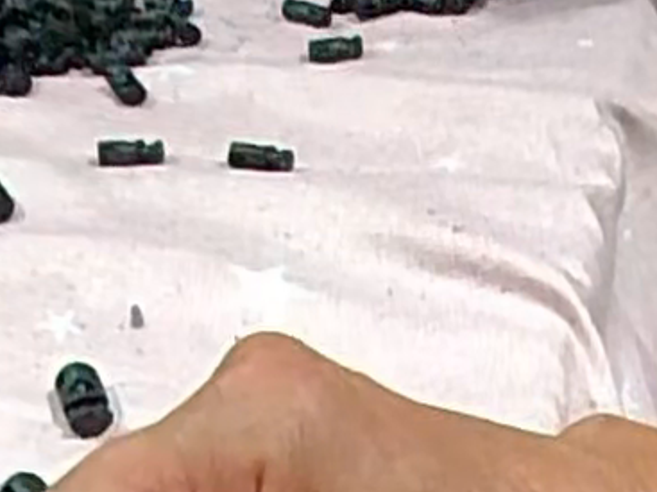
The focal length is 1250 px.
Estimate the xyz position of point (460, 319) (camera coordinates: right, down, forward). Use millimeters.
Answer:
(44, 24, 416)

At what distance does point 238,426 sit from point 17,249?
10.83 inches

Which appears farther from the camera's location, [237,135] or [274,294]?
[237,135]

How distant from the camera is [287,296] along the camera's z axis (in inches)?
16.86

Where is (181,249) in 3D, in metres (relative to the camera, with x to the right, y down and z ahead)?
(-0.053, 0.001, 0.455)

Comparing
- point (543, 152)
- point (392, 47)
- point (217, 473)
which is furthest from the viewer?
point (392, 47)

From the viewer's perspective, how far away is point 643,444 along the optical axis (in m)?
0.26

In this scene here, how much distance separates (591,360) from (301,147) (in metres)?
0.17

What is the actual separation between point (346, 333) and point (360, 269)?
0.115 feet

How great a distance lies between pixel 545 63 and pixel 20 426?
1.028ft

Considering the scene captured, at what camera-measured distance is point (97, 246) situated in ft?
1.50

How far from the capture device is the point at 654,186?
53.3 centimetres

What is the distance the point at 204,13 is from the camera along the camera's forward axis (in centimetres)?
65.9

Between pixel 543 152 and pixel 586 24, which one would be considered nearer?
pixel 543 152

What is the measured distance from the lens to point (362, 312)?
16.65 inches

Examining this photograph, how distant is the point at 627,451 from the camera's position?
0.26 meters

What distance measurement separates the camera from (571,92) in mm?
539

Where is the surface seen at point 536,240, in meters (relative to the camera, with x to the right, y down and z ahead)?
(0.074, -0.002, 0.445)

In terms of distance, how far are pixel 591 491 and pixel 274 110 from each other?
1.101ft

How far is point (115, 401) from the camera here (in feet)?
1.28

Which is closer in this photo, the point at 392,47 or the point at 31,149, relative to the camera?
the point at 31,149

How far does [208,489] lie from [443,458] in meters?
0.04

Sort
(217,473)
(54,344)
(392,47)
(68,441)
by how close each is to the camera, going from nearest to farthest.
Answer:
(217,473)
(68,441)
(54,344)
(392,47)
